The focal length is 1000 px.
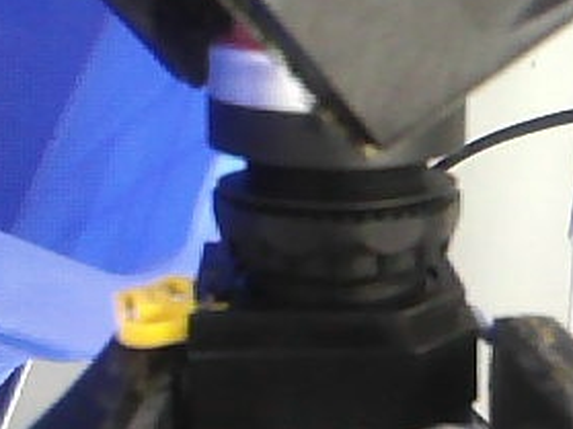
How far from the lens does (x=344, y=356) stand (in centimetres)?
10.6

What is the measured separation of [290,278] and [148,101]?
16.4 cm

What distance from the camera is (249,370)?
0.351 feet

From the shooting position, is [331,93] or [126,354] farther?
[126,354]

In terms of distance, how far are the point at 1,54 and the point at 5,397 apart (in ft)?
0.385

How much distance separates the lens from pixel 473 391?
0.110 metres

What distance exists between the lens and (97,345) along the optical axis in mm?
171

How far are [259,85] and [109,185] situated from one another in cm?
16.2

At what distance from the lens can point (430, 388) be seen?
0.108 meters

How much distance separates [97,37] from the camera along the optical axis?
1.201 feet

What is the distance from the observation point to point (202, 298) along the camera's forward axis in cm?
11.1

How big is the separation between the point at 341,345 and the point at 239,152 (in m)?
0.023

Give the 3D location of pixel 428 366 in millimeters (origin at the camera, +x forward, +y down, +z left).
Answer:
(107, 16, -15)

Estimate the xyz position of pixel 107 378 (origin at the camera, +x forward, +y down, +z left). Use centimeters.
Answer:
(10.4, 1.6, 1.8)

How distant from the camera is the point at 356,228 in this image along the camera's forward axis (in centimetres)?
10.3

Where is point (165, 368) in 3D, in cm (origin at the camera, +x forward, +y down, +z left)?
(10.7, 1.6, 1.3)

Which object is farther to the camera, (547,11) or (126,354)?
(126,354)

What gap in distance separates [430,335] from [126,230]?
129 mm

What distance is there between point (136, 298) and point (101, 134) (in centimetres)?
19.0

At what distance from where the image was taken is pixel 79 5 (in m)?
0.367
